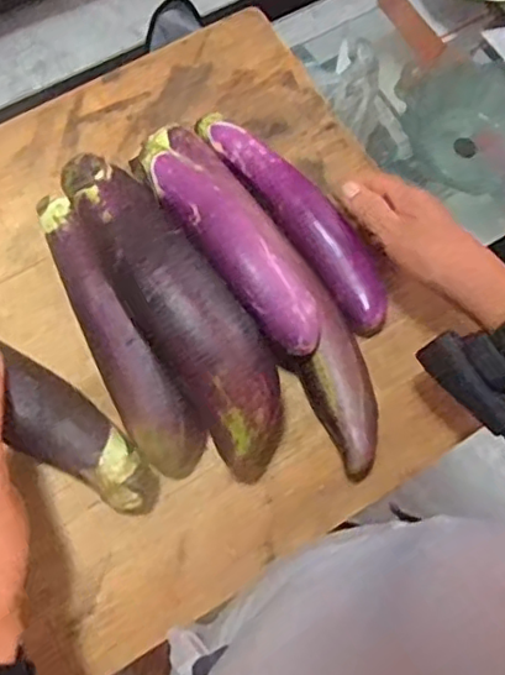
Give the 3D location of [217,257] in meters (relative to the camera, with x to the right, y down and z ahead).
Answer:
(-0.025, -0.057, 0.495)

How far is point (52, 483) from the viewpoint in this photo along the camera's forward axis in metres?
0.54

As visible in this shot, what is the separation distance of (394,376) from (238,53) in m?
0.31

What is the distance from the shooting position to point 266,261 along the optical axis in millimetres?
486

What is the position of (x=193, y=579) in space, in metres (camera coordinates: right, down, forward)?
(-0.044, 0.164, 0.530)

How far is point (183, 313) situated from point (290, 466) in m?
0.16

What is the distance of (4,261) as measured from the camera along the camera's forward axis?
571 millimetres

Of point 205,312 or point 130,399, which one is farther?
point 130,399

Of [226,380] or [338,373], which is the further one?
[338,373]

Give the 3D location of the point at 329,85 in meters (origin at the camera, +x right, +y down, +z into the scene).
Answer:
(0.125, -0.404, 1.096)

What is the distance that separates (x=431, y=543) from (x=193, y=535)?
0.766ft

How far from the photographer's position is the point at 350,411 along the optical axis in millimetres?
516

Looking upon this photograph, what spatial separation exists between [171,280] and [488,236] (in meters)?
0.82

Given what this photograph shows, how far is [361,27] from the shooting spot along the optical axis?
1310mm

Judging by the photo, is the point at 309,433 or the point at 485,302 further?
the point at 309,433

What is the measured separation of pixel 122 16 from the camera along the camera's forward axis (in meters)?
1.54

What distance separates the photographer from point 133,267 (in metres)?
0.47

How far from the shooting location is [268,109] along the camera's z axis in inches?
23.82

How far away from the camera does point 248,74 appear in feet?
1.98

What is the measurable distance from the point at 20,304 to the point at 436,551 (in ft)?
1.22

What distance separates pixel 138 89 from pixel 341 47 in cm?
71.8
